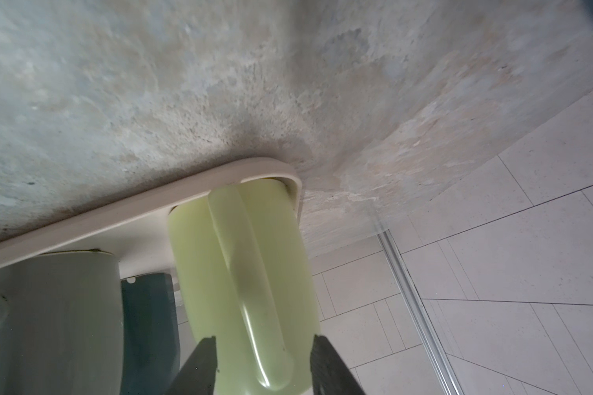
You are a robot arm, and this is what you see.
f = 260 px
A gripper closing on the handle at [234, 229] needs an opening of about 0.5 inches.
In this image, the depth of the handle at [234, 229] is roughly 4.1 inches.
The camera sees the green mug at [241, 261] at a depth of 4.1 inches.
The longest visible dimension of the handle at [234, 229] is 3.4 inches.
